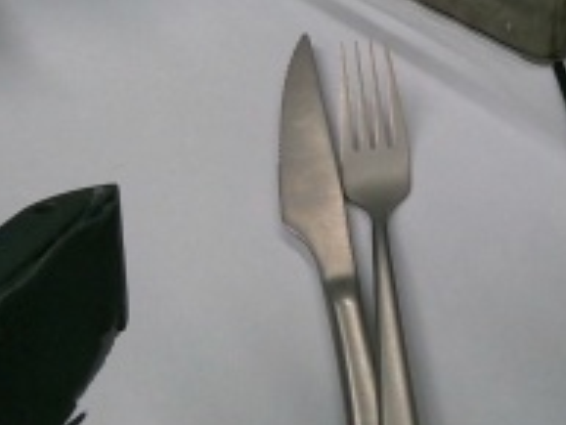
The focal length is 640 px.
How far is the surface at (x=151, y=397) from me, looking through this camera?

~0.184 meters

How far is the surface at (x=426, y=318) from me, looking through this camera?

~0.179 meters

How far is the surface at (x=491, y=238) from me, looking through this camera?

~0.190 meters

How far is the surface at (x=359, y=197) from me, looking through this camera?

~0.208 meters

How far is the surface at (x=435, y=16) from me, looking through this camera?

~0.262 meters

